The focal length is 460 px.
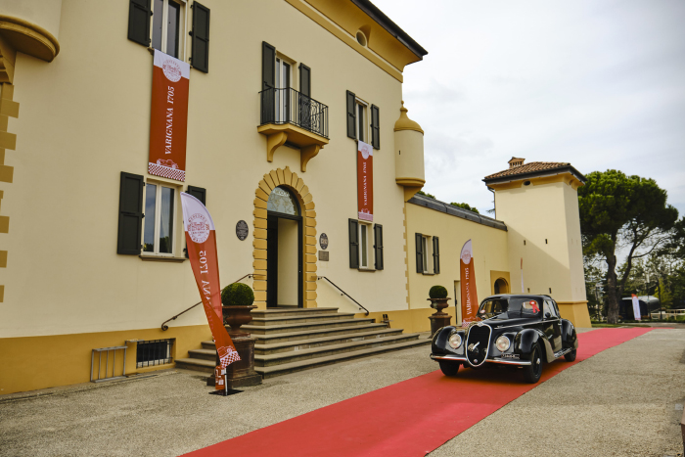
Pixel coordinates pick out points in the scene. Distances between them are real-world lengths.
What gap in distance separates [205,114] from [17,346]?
5.68 m

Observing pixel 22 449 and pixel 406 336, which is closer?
pixel 22 449

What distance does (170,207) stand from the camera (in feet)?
30.9

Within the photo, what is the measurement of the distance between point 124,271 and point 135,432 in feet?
13.3

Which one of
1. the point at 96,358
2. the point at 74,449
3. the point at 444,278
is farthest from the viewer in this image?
the point at 444,278

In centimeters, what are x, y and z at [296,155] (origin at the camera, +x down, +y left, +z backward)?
(-200, 124, -1247)

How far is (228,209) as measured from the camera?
10.4 m

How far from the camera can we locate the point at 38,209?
24.1 ft

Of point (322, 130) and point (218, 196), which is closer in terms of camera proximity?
point (218, 196)

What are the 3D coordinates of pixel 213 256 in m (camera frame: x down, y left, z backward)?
(0.43, 1.94, -6.91)

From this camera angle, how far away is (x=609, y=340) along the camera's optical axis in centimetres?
1413

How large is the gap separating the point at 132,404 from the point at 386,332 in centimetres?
708

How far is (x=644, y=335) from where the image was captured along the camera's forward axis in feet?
51.8

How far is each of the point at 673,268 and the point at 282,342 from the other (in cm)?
5909

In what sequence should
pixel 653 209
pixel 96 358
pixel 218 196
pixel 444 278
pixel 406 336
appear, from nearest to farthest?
pixel 96 358, pixel 218 196, pixel 406 336, pixel 444 278, pixel 653 209

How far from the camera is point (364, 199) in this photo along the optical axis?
14680 mm

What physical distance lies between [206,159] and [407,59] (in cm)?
1079

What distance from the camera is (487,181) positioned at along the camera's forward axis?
26281 millimetres

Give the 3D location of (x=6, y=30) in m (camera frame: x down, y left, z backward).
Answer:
(-2.88, 4.89, -6.67)

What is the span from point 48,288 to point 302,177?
6.80m

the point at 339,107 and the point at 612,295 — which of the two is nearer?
the point at 339,107

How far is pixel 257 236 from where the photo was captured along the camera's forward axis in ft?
36.2

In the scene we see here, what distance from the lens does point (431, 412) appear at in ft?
18.3
